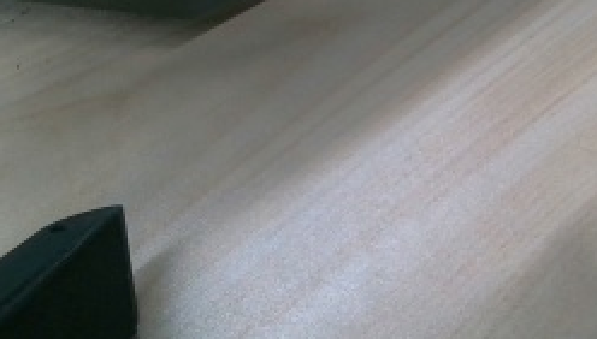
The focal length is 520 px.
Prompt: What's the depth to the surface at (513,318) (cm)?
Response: 12.1 centimetres

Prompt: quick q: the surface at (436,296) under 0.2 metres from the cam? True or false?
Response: true

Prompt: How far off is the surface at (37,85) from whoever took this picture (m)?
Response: 0.164 metres

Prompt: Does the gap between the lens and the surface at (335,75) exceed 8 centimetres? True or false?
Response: true

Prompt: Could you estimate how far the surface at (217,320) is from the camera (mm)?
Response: 125 millimetres

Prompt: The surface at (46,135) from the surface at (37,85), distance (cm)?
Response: 2.0 centimetres

